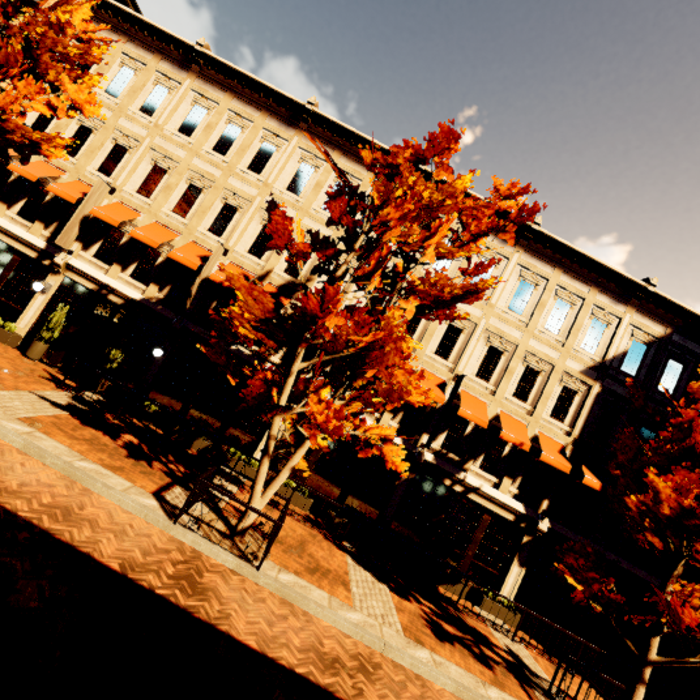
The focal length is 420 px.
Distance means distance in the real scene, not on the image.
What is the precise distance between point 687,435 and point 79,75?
57.0 ft

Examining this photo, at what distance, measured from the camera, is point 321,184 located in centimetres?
1637

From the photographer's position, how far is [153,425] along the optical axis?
48.1 ft

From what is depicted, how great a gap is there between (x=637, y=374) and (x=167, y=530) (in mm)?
17207

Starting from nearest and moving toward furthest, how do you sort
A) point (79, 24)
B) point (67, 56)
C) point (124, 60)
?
point (67, 56), point (79, 24), point (124, 60)

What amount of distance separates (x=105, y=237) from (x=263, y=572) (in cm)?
1368

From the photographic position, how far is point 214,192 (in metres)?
16.1

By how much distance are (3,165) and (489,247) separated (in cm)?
1931

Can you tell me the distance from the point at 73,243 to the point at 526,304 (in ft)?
57.8

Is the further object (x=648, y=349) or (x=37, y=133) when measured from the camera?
(x=648, y=349)

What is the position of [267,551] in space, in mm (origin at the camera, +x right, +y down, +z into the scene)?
(-1701, 4118, 8743)

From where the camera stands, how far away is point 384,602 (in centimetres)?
1070

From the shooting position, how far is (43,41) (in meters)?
9.84

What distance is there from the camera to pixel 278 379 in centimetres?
1122

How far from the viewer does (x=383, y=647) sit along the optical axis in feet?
28.3

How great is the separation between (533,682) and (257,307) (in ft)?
37.9

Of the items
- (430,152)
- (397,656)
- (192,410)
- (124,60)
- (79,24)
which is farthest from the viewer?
(124,60)

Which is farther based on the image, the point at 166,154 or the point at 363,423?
the point at 166,154

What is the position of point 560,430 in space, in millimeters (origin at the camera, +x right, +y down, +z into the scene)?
(8042, 3019, 16174)

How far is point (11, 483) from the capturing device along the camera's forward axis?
7.28 metres

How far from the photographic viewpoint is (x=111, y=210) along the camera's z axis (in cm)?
1521

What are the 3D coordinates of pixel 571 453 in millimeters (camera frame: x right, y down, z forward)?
(8291, 3845, 15931)
